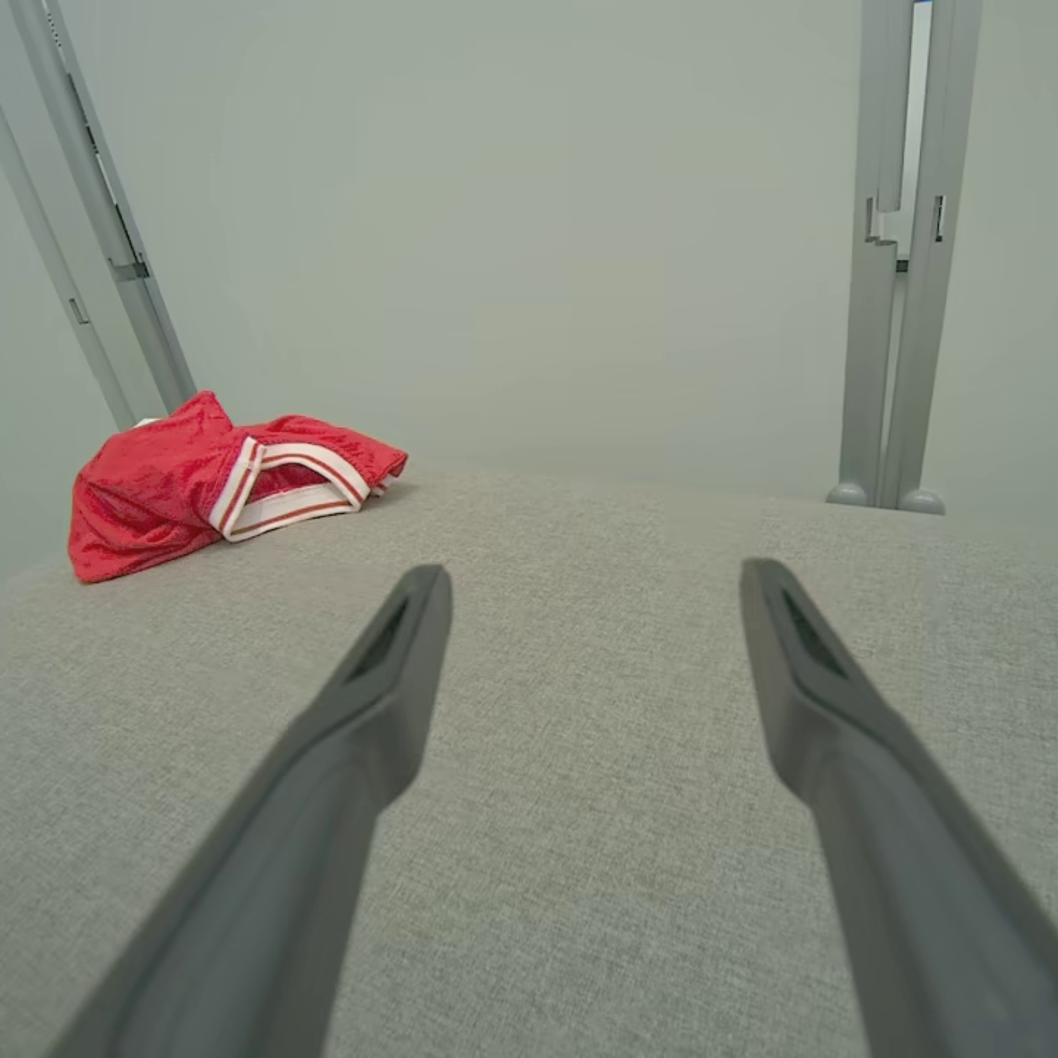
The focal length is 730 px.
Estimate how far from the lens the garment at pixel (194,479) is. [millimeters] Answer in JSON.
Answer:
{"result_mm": 450}
